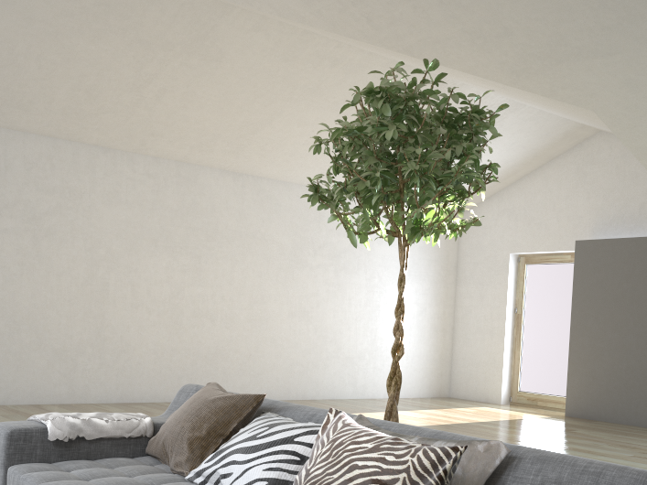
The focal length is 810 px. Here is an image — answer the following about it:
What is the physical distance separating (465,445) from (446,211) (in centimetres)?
116

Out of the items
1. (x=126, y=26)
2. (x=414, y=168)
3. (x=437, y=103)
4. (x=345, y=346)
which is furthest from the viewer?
(x=345, y=346)

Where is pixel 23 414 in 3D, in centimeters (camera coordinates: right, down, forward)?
(-278, 159, 740)

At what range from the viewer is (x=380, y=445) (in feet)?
6.87

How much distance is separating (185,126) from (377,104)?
6203 mm

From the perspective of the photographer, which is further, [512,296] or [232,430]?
[512,296]

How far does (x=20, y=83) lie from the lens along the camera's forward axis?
25.3ft

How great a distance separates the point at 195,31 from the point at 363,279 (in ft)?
15.4

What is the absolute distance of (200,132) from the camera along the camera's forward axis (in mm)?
8998

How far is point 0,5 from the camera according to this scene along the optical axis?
6.76 metres

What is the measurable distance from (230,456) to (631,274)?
26.6 ft

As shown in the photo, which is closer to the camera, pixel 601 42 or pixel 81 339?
pixel 601 42

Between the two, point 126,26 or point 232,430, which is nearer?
point 232,430

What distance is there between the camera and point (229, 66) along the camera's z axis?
8028 mm

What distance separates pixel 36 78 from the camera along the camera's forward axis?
302 inches

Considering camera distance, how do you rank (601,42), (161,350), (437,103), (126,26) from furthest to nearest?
(161,350) → (126,26) → (601,42) → (437,103)

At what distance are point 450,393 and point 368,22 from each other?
7.07m

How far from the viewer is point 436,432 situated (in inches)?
95.6

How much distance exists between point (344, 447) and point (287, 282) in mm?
8207

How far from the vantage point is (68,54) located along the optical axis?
24.4 feet

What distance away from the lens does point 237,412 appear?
2.97 metres

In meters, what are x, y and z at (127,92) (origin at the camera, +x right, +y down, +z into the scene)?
(-1.90, -1.44, 8.12)

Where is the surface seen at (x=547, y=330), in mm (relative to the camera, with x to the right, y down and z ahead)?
(3101, 1220, 11161)
